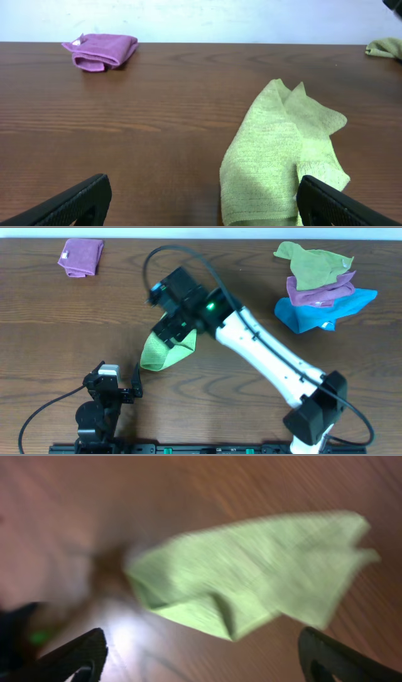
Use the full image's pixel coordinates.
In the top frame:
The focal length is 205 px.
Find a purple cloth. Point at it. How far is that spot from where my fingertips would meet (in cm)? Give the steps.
Where the fingertips would meet: pixel (200, 185), depth ≈ 9.5 cm
Purple cloth: pixel (101, 51), depth ≈ 43.5 cm
Forward = object depth − fingertip depth = 43.5 − 9.5 = 34.0 cm
Right of the fingertips ≈ -21.6 cm
Down from the fingertips ≈ -16.7 cm
Total distance = √(forward² + right² + down²) = √(34.0² + (-21.6)² + (-16.7)²) = 43.6 cm
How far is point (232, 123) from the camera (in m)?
0.342
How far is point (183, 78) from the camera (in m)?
0.445
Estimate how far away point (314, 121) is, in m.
0.337
